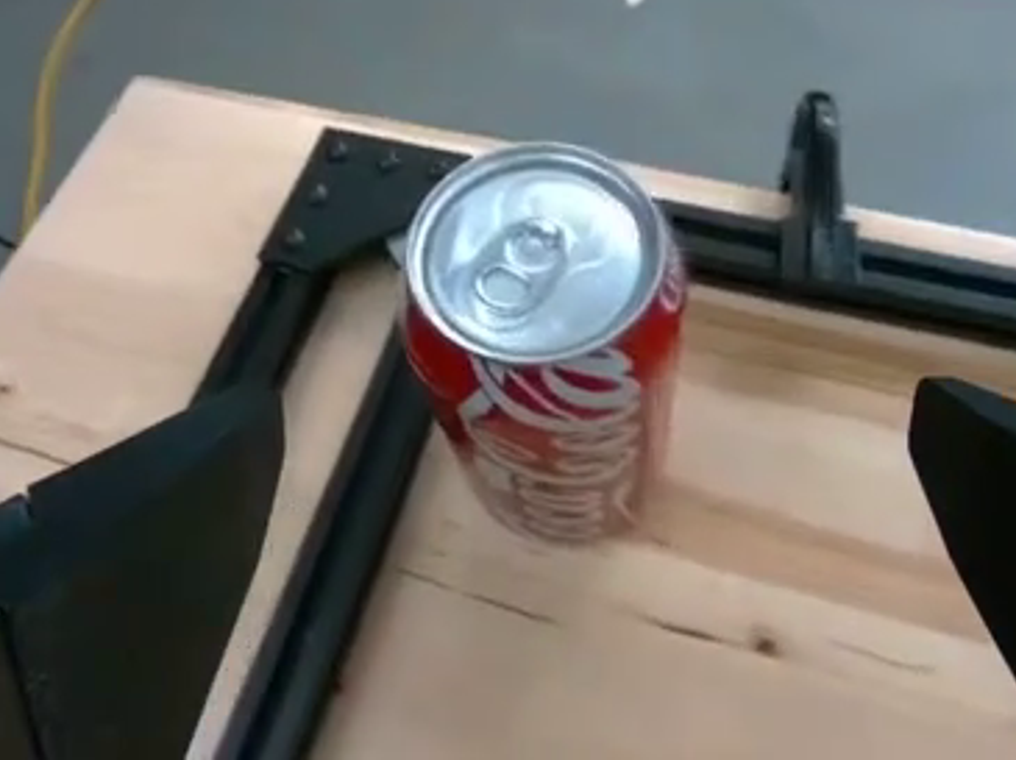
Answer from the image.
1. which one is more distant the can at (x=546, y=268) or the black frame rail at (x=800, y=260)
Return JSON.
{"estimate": "black frame rail"}
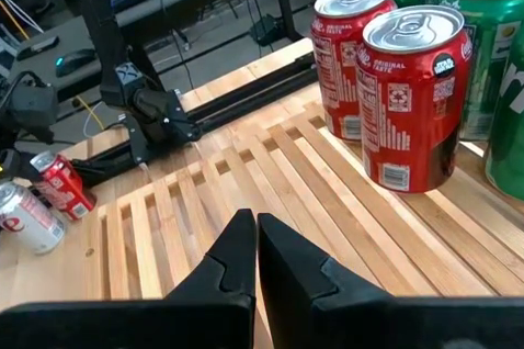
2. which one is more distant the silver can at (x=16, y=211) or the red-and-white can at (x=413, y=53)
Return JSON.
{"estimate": "silver can"}
